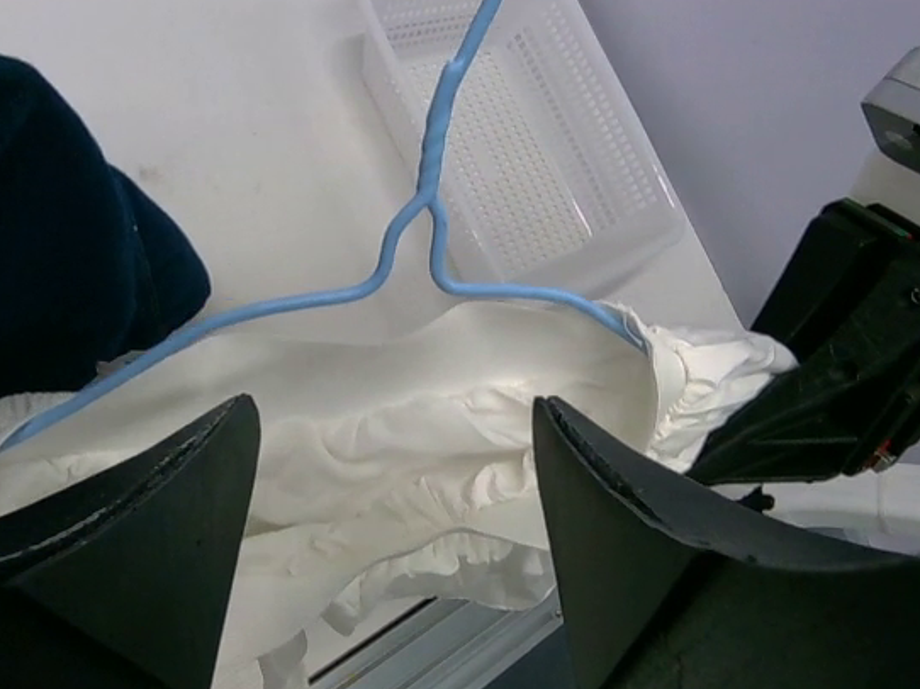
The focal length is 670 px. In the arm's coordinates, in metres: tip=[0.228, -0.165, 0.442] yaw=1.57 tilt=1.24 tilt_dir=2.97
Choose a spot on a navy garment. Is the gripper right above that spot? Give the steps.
Navy garment: at (33, 268)
Where the gripper would land: (287, 459)
Error right in the picture: about -0.089 m
Error up in the picture: about 0.060 m
Picture right, in the arm's axes = (cos(yaw), sin(yaw)) = (cos(1.57), sin(1.57)) = (0.001, 1.000)
Picture up, in the arm's axes = (-sin(yaw), cos(yaw)) = (-1.000, 0.001)
Move = error right * picture right + error up * picture up = -0.089 * (0.001, 1.000) + 0.060 * (-1.000, 0.001) = (-0.060, -0.089) m
New position = tip + move = (0.228, -0.165) + (-0.060, -0.089) = (0.168, -0.254) m
Distance to move = sqrt((-0.060)^2 + (-0.089)^2) = 0.107 m
Lined up (within 0.02 m)? 0.107 >= 0.02, so no
